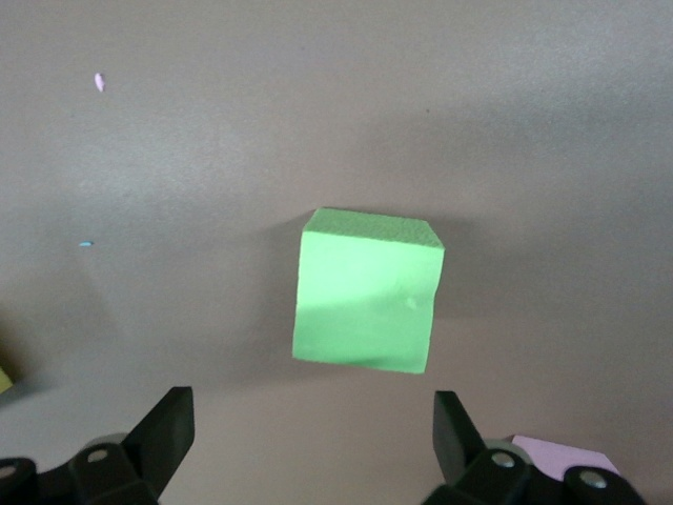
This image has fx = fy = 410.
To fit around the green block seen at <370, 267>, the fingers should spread 5.8 centimetres.
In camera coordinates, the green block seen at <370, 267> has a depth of 17.3 centimetres.
